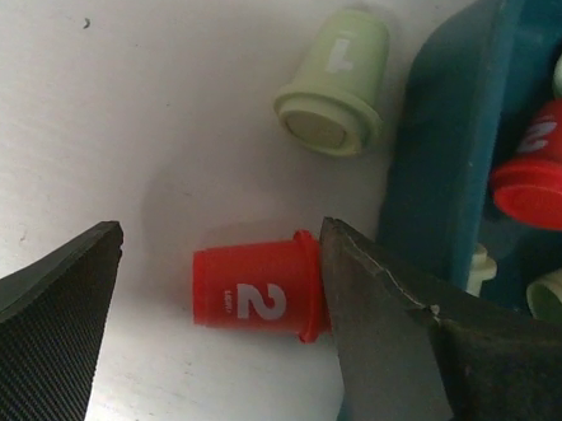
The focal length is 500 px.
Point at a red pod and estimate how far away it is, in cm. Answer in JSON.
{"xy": [549, 187], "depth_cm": 16.5}
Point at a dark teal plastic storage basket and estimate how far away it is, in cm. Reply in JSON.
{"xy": [481, 73], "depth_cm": 12.8}
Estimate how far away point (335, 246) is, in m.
0.133
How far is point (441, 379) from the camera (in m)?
0.069
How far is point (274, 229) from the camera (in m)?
0.181
